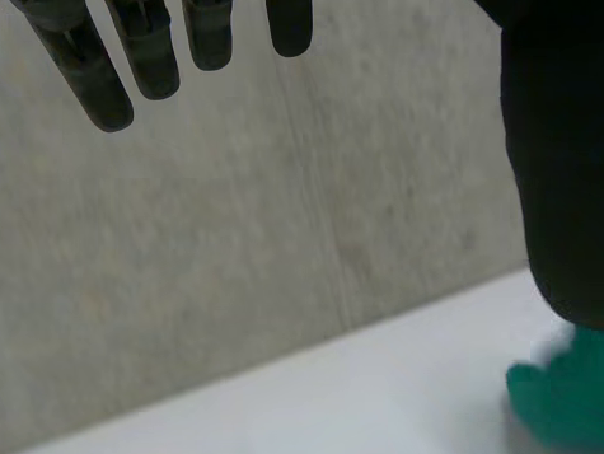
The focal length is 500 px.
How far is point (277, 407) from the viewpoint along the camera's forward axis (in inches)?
21.85

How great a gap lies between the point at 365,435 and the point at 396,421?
0.034 m

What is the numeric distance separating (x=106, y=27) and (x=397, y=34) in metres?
0.372

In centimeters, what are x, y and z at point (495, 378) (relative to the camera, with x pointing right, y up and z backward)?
(20.2, -15.9, -51.3)

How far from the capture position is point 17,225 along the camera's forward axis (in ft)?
1.898

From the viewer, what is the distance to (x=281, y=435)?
0.503m

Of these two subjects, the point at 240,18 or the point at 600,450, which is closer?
the point at 600,450

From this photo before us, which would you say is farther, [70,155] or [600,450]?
[70,155]

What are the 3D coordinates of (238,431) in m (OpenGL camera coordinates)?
(-0.068, -0.221, -0.529)

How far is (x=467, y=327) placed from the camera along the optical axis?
0.635 metres

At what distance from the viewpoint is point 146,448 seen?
1.772ft

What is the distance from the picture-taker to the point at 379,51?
2.232ft

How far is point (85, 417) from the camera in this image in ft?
2.023

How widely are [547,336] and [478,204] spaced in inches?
9.34

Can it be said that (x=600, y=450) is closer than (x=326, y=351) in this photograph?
Yes

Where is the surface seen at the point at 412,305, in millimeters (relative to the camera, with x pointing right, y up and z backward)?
(162, -116, -727)

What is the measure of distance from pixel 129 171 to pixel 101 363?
0.241 m

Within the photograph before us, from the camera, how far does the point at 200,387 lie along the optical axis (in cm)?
64.9

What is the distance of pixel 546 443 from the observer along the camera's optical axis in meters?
0.409

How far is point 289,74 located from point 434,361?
400 mm

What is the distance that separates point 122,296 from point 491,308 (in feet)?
1.583
